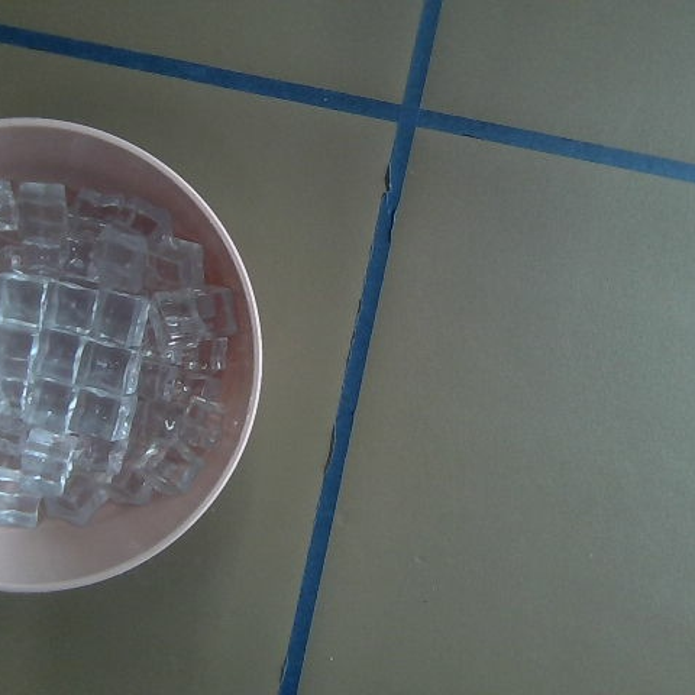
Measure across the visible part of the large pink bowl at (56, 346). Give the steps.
Real size ≈ 20.1 cm
Edges: (56, 122), (56, 588)
Size in pixels = 588 - 122 = 466 px
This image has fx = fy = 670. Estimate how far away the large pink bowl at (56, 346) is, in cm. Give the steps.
Depth = focal length · real size / size in pixels = 670 · 20.1 / 466 = 28.9 cm
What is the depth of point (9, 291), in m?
0.324
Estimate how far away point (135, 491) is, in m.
0.334
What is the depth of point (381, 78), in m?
0.375
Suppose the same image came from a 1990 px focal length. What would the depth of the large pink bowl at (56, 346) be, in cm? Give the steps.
Depth = focal length · real size / size in pixels = 1990 · 20.1 / 466 = 85.8 cm
